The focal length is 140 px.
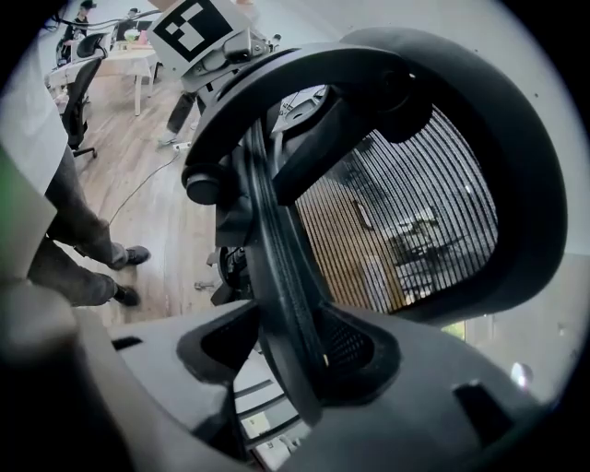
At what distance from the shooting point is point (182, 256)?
82.9 cm

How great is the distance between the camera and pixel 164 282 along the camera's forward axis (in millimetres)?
696

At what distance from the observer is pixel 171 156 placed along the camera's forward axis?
3.270 ft

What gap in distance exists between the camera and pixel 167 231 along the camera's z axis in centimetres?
81.4

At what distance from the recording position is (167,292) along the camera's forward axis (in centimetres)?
68.4

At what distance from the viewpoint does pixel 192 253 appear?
87.4 centimetres

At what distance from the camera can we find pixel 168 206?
2.845 ft

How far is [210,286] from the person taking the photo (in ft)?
2.83

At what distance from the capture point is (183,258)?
2.723ft
